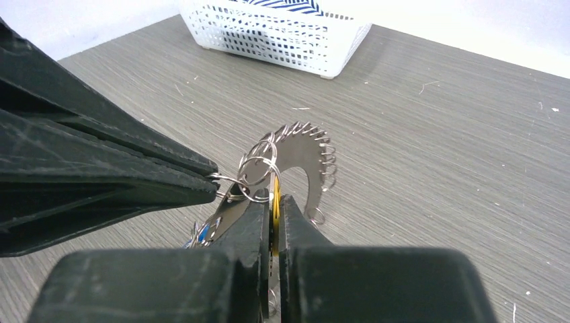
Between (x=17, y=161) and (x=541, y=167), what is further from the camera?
(x=541, y=167)

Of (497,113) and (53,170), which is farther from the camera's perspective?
(497,113)

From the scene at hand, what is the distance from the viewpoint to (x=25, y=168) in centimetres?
6.7

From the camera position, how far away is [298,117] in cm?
40.0

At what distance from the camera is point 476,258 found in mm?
261

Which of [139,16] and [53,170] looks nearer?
[53,170]

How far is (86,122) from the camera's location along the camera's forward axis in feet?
0.270

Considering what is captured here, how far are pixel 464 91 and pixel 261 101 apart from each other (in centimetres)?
30.8

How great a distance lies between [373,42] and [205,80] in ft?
1.061

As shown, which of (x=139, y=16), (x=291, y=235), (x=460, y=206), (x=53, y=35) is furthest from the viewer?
(x=139, y=16)

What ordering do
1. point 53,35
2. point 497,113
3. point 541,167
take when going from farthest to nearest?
point 53,35
point 497,113
point 541,167

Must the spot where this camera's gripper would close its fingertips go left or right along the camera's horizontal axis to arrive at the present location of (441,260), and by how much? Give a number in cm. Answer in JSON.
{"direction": "right", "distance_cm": 2.2}

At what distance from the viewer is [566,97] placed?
0.423 m

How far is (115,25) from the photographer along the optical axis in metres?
0.632

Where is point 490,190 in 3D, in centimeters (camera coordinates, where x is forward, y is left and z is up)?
(31.2, -22.7, -2.7)

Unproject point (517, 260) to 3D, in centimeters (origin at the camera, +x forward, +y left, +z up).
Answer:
(25.9, -21.3, -8.6)

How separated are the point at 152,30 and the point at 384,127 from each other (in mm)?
510

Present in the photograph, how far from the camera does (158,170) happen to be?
0.100 m

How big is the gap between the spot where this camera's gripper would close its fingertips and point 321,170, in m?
0.088

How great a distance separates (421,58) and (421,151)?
0.243 meters

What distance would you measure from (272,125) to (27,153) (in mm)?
330

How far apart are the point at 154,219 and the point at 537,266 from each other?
360mm

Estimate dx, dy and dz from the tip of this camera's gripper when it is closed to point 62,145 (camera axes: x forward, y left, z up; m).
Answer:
(-0.074, 0.054, 0.023)

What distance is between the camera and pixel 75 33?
1.921ft

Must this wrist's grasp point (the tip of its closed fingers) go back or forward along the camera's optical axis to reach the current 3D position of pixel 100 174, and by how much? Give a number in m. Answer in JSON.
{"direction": "back", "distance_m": 0.067}

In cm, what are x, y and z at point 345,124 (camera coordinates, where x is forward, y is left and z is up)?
(38.9, -8.5, 5.4)

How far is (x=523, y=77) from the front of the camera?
46.2 cm
